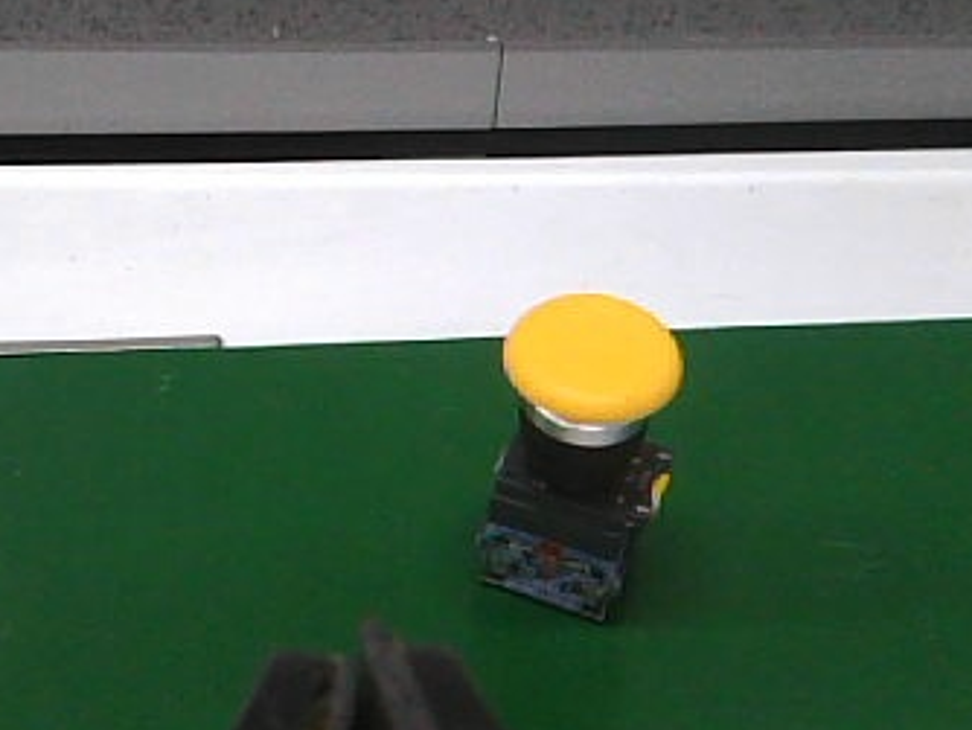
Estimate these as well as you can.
will need to grip the yellow button at <595, 362>, how wide is it
In cm, please. Format: JSON
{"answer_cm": 3.7}
The yellow button at <595, 362> and the green conveyor belt at <964, 545>: which one is nearer to the camera? Format: JSON
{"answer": "yellow button"}
